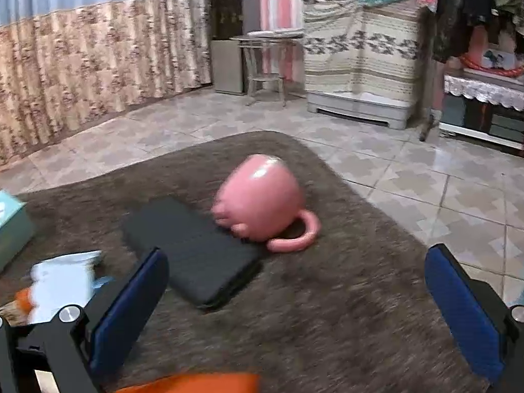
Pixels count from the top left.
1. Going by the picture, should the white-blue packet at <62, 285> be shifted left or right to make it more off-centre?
left
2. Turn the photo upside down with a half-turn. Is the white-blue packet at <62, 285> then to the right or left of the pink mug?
right
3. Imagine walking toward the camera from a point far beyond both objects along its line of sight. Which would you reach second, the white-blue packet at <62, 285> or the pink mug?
the white-blue packet
